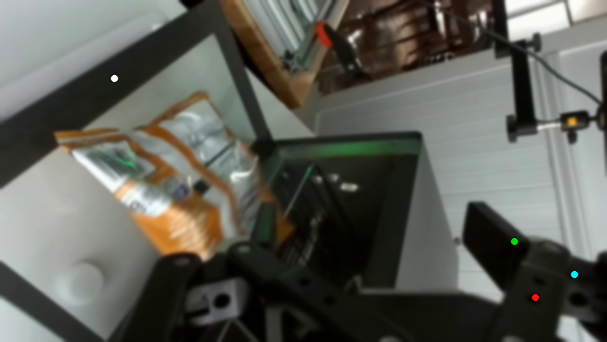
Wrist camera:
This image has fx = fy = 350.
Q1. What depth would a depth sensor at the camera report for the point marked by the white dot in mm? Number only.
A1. 236

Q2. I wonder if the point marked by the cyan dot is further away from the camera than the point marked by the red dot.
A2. yep

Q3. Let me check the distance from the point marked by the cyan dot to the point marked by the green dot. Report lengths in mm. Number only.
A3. 19

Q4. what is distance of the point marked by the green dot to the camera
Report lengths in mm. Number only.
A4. 124

